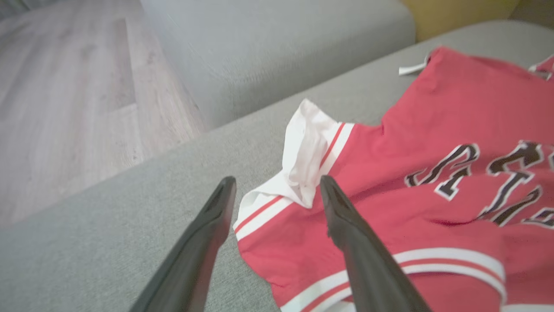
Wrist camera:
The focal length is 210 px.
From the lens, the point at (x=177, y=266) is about six centimetres away.
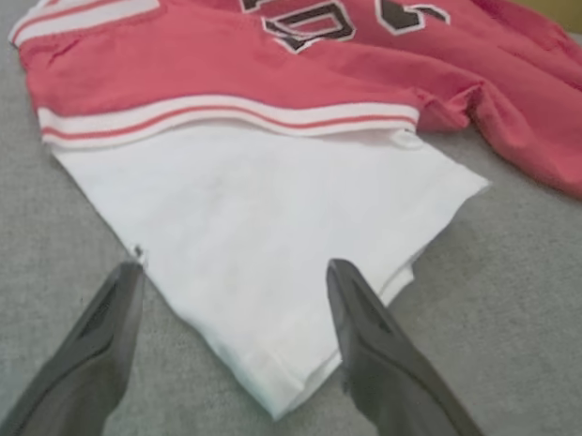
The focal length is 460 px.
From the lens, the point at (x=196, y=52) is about twenty-one centimetres away.
